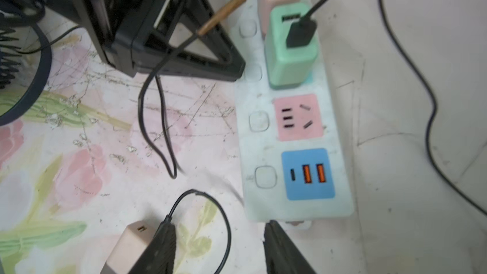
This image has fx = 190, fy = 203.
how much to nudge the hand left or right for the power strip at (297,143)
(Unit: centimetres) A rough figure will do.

My estimate is 6 cm right.

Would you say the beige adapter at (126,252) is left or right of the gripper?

left

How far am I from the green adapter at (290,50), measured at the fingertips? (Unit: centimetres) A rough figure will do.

Looks like 11 cm.

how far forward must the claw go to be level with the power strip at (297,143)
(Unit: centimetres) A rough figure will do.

Around 7 cm to go.

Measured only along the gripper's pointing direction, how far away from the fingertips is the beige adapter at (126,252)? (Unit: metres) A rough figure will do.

That'd be 0.04 m.

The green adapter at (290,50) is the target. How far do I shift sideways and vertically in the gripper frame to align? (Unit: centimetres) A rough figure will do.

It's 5 cm right and 7 cm up.

